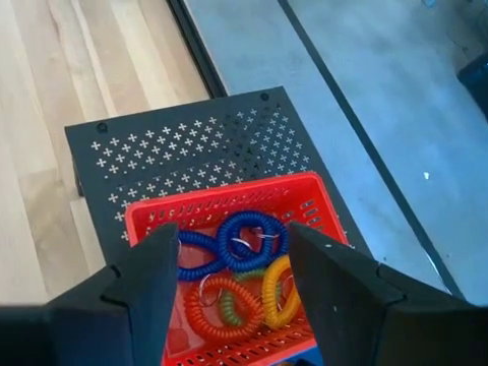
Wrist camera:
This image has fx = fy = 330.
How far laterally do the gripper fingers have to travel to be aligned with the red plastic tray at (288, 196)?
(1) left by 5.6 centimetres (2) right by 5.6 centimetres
(2)
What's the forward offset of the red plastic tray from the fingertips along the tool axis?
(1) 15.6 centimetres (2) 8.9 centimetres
(1)
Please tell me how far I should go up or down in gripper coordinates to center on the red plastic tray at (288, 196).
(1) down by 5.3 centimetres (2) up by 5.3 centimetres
(1)
